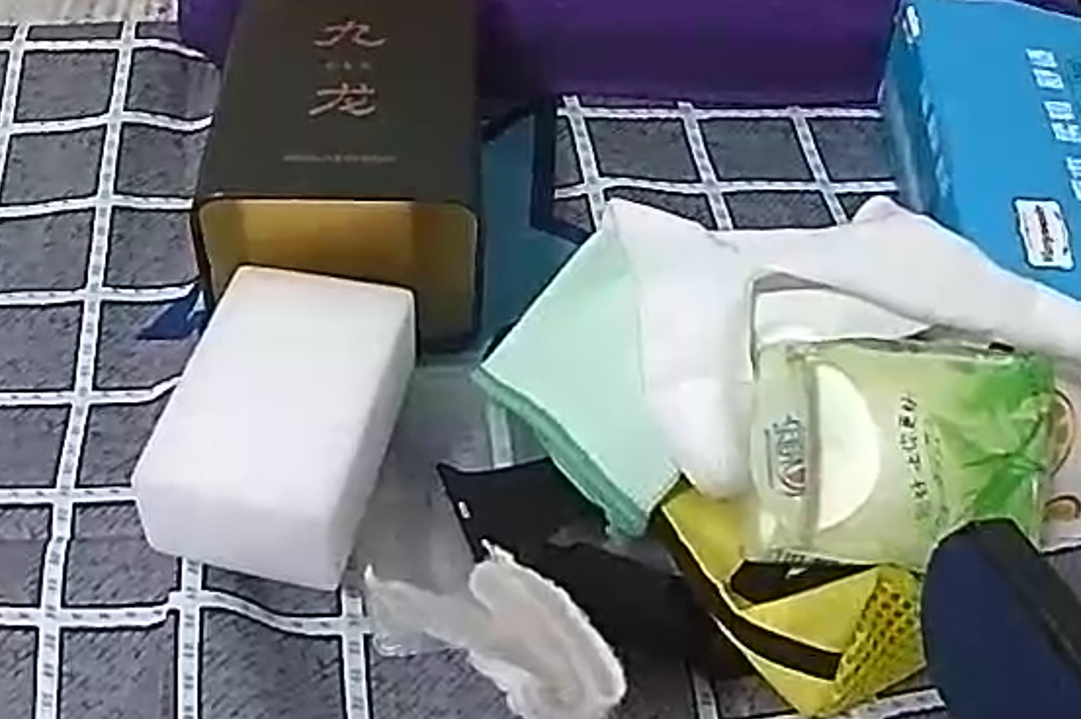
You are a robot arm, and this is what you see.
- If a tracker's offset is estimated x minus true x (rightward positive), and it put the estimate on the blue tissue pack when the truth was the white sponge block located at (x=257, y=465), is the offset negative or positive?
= positive
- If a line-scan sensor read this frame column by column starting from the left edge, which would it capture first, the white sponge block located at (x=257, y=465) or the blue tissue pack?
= the white sponge block
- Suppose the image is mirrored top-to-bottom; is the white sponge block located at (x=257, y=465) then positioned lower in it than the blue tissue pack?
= no
